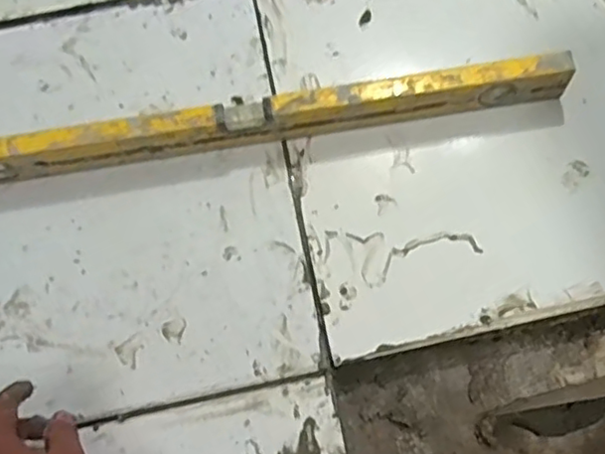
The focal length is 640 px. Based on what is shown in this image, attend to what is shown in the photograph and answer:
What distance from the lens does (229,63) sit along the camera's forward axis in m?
0.646

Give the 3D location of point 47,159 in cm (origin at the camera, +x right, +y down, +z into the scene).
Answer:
(-22.3, -5.8, 59.5)

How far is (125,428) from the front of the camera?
0.543m

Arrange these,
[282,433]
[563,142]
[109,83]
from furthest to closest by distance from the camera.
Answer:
[109,83]
[563,142]
[282,433]

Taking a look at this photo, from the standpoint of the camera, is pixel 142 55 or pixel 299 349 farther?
pixel 142 55

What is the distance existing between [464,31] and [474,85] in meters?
0.097

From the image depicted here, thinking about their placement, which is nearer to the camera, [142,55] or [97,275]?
[97,275]

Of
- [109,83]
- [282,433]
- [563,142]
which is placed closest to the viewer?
[282,433]

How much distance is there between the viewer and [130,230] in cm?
60.2

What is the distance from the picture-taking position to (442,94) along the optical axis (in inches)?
22.49

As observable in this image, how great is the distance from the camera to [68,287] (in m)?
0.591

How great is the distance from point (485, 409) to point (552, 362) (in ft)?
0.247

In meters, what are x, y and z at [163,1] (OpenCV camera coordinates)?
(-0.138, -0.227, 0.682)

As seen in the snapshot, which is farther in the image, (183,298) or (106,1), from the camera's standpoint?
(106,1)

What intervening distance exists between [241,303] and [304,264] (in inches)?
2.54

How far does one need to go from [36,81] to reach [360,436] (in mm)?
464

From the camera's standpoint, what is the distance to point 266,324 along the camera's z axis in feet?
1.822

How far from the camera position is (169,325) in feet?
1.862

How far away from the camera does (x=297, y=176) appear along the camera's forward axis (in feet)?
1.968

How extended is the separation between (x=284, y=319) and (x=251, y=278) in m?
0.048

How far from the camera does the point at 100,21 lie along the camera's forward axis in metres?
0.685

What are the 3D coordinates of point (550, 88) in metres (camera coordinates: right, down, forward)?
(0.226, -0.124, 0.569)

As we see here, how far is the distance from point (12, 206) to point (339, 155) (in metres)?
0.306
